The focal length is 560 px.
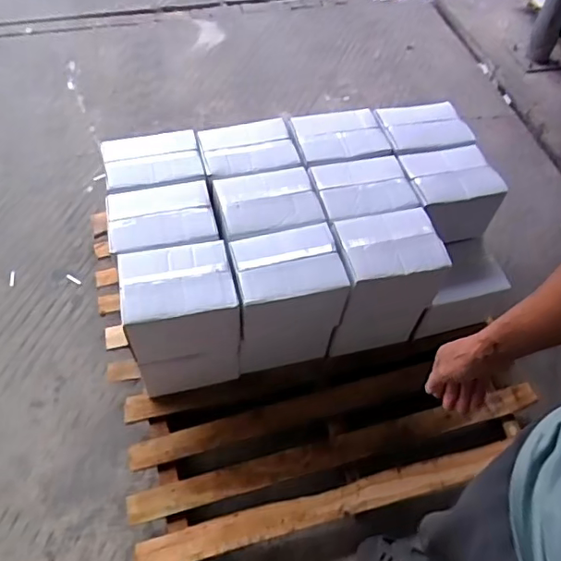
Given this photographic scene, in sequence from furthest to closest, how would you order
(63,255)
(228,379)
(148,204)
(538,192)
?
(538,192) → (63,255) → (228,379) → (148,204)

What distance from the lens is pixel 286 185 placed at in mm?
1327

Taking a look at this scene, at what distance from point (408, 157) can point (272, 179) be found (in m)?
0.37

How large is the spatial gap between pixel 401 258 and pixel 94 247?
921 millimetres

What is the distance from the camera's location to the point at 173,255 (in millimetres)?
1175

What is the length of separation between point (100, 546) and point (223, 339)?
0.53 metres

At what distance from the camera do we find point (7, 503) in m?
1.30

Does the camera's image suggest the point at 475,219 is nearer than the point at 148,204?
No

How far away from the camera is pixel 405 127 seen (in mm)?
1476

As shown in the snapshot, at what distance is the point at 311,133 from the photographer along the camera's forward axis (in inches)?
56.17

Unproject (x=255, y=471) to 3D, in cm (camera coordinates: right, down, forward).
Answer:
(-5.7, 43.6, 129.6)

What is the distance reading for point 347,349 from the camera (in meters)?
1.46

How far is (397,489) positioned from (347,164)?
2.557 ft

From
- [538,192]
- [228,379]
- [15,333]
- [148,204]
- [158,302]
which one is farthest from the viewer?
[538,192]

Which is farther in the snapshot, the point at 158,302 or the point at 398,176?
the point at 398,176

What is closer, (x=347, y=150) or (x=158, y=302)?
(x=158, y=302)

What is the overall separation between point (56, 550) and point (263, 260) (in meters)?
0.78

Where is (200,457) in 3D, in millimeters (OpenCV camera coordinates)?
(-185, 408, 1306)

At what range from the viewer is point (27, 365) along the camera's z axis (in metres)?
1.50

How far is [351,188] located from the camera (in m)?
1.34

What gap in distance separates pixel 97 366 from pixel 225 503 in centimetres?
51.1

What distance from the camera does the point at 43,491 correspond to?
1321 millimetres

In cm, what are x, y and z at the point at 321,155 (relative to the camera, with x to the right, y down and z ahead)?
(10.1, -31.1, 139.2)
